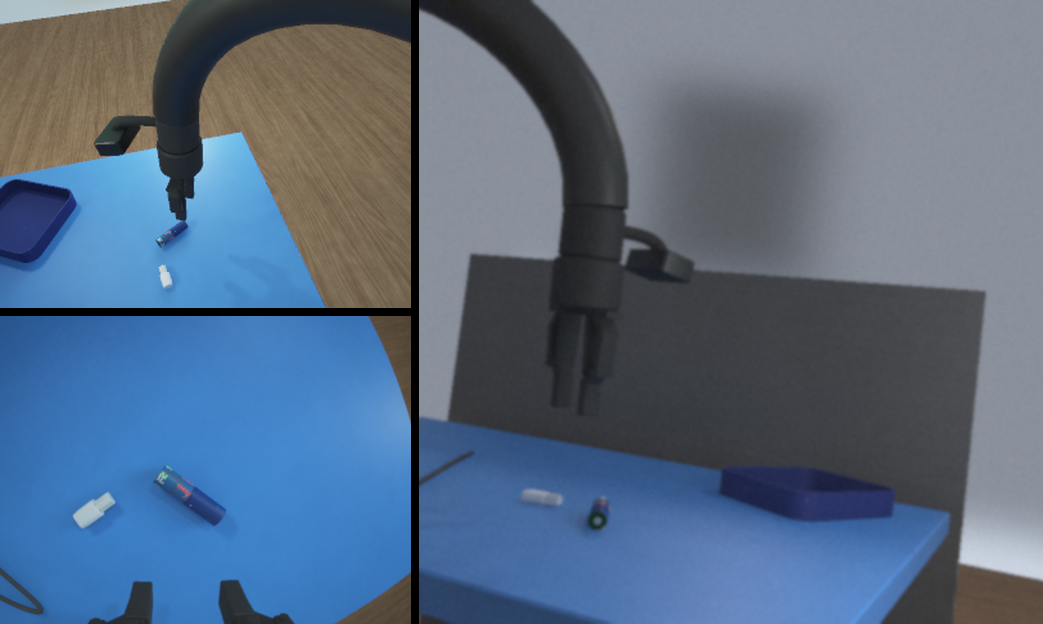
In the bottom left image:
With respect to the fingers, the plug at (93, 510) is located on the left.
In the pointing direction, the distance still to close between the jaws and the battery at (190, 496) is 0.088 m.
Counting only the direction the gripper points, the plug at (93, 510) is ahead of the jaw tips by 0.096 m.
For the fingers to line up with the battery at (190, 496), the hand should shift 0.008 m to the right.
